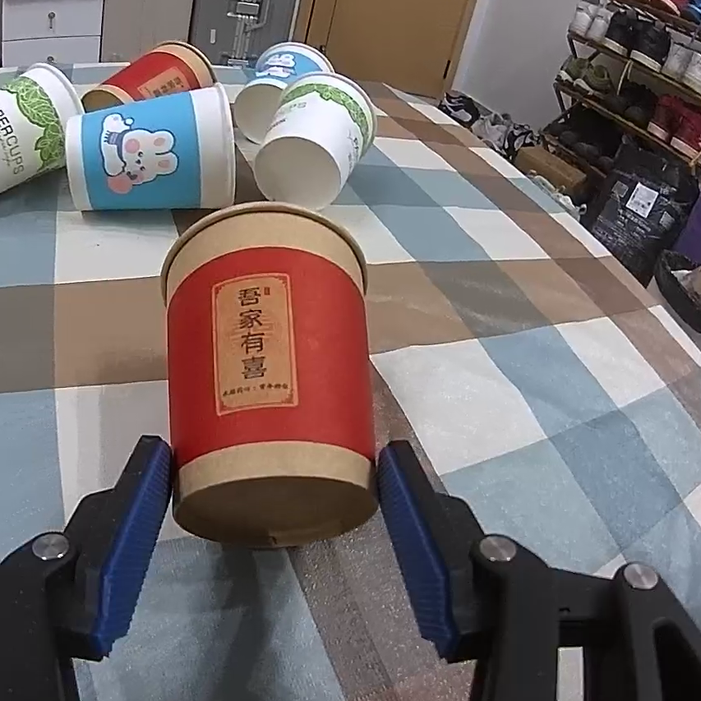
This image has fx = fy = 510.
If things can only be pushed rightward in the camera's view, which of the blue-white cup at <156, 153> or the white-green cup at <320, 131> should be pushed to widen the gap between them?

The white-green cup

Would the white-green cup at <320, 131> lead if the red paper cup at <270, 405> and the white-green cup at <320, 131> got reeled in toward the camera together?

No

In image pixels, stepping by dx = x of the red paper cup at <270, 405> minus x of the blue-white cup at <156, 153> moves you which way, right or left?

Right

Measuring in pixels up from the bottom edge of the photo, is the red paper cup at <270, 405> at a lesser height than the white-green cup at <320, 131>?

Yes

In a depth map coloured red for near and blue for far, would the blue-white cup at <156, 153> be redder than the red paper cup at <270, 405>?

No

